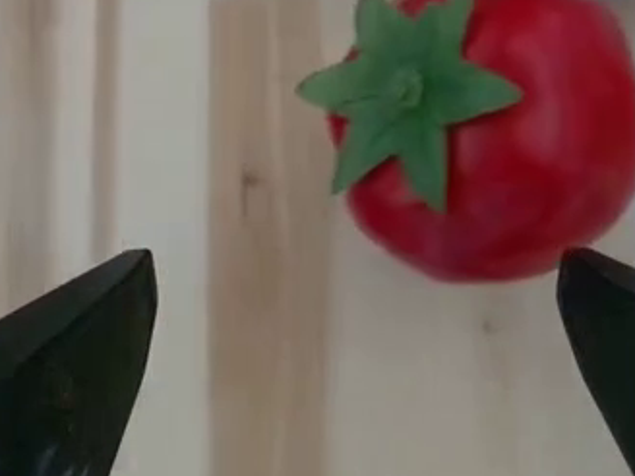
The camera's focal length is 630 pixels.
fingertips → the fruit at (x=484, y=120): 4 cm
